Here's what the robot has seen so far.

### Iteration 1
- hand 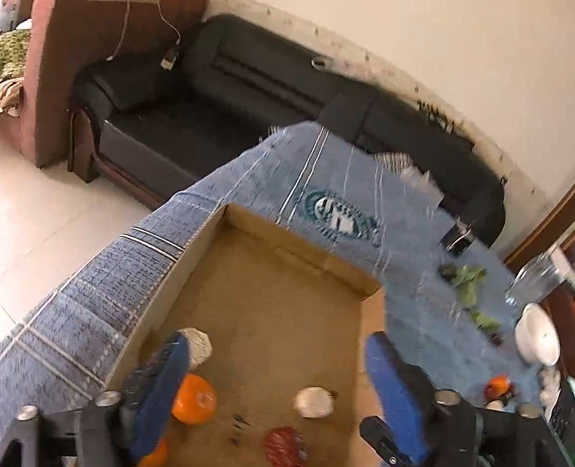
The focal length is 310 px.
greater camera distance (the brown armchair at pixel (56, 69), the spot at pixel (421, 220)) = brown armchair at pixel (56, 69)
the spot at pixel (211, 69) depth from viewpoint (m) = 1.316

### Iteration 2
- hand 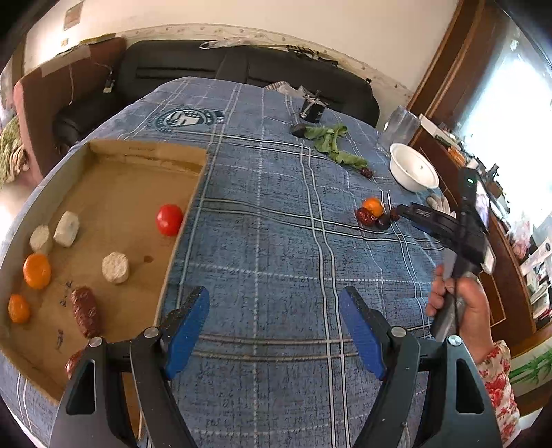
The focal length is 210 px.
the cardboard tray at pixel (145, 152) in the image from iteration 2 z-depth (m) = 0.231
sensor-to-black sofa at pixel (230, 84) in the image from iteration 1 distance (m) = 1.321
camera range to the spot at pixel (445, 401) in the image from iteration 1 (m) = 0.066
